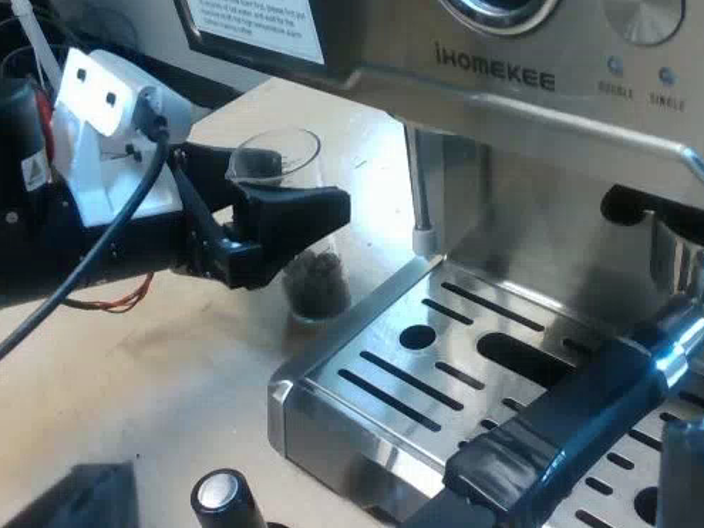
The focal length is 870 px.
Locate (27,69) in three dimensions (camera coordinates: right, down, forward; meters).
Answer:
(-0.879, -0.527, 2.450)

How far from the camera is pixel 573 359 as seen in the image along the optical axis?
411 millimetres

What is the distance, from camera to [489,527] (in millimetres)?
228

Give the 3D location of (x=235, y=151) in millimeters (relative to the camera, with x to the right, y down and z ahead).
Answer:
(-68, -65, 514)

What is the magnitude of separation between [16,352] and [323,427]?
0.27 m

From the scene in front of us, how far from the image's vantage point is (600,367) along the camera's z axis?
0.26m

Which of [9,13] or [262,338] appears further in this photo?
[9,13]

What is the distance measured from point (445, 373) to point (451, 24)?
8.71 inches

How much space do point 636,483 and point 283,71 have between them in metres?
0.21

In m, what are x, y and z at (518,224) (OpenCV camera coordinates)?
(0.082, -0.020, 0.427)

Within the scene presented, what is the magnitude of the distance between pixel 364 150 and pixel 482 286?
271 mm

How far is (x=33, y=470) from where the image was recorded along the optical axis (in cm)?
49.4

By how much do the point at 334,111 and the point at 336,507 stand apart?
1.373ft

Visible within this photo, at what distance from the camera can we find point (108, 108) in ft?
1.35

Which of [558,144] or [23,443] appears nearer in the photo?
[558,144]

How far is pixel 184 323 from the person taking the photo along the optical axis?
22.58 inches

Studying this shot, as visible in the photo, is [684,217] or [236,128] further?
[236,128]

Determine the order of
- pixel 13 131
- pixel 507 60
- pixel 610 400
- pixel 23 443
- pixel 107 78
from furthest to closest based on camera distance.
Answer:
pixel 23 443, pixel 107 78, pixel 13 131, pixel 610 400, pixel 507 60

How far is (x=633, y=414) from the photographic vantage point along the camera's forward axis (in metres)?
0.25

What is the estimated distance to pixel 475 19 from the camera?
22.2cm

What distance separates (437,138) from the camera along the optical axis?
423mm

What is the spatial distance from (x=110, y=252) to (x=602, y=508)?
259 millimetres

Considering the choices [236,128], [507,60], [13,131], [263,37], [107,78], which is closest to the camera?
[507,60]
